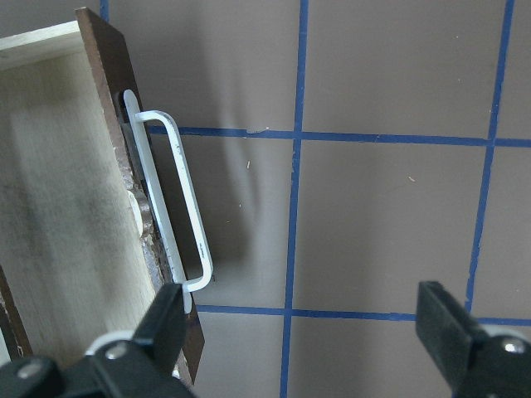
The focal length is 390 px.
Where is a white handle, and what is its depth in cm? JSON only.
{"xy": [137, 118], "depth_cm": 32.8}
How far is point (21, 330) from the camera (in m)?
0.319
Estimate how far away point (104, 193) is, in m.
0.375
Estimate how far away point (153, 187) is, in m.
0.337
